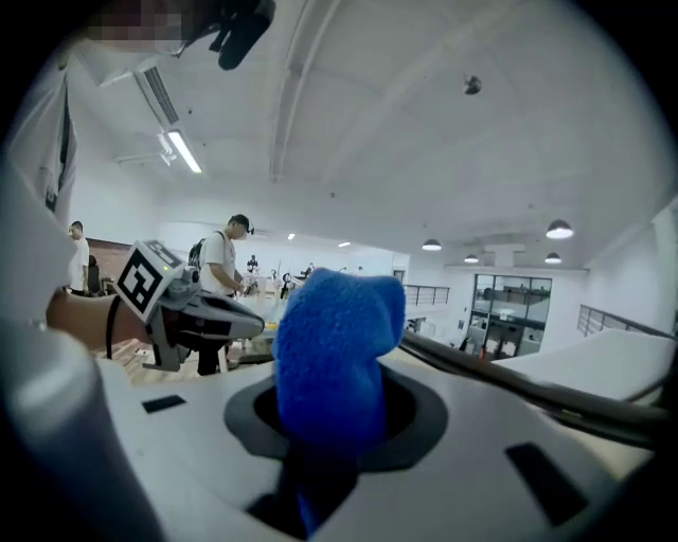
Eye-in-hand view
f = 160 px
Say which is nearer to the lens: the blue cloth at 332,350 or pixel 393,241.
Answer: The blue cloth at 332,350, I think.
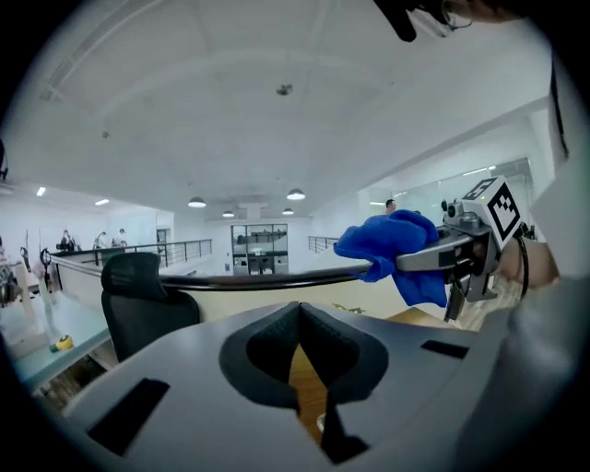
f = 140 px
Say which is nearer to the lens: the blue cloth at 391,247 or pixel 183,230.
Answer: The blue cloth at 391,247, I think.
